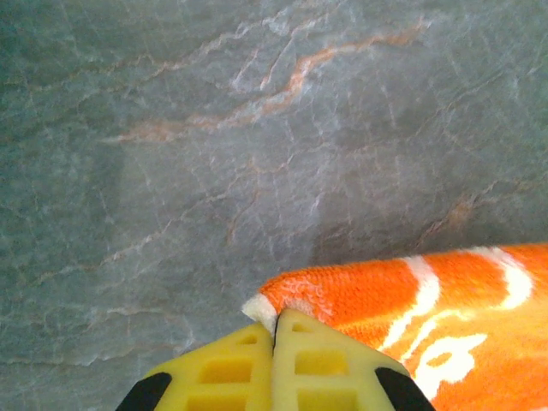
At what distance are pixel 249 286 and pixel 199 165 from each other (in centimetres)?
6.3

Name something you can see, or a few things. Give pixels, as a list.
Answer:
- nubby towel (411, 291)

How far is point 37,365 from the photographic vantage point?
0.488 feet

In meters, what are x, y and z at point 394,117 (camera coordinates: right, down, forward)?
(0.066, -0.047, 0.178)

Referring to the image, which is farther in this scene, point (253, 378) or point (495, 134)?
point (495, 134)

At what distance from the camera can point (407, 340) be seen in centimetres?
15.7

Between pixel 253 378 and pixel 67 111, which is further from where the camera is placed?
pixel 67 111

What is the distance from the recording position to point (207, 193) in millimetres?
162

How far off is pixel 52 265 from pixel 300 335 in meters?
0.127

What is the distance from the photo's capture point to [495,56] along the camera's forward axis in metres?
0.188

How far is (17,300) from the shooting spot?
14.8 centimetres

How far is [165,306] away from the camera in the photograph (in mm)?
158

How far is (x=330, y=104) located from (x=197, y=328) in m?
0.129

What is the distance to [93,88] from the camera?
0.154m

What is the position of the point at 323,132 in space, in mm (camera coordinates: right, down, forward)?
(27, -38, 172)

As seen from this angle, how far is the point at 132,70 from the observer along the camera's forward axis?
15.7 centimetres

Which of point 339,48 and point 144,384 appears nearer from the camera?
point 144,384

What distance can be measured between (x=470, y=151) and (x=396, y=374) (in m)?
0.164
